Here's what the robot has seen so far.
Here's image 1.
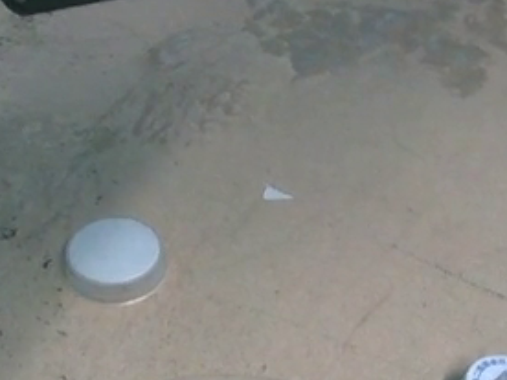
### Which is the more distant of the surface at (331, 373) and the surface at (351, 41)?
The surface at (351, 41).

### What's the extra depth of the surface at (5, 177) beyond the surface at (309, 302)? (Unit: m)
0.048 m.

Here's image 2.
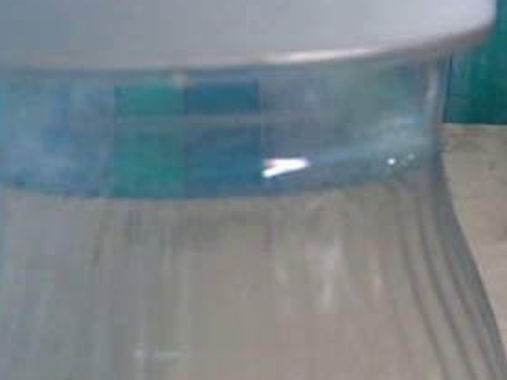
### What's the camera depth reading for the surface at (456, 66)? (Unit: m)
0.658 m.

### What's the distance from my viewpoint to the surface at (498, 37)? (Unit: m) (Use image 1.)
0.459 m.

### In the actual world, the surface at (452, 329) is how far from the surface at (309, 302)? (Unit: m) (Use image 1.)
0.056 m.

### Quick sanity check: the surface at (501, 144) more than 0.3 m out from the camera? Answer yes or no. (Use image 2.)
Yes.

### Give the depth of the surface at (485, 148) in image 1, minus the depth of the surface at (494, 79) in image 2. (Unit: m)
-0.289 m.

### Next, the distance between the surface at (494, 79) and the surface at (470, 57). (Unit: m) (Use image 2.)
0.030 m.

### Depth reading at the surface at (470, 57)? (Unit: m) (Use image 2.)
0.653 m.

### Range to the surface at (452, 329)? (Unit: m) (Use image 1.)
0.278 m.

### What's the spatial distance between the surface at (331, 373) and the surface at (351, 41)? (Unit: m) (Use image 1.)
0.245 m.

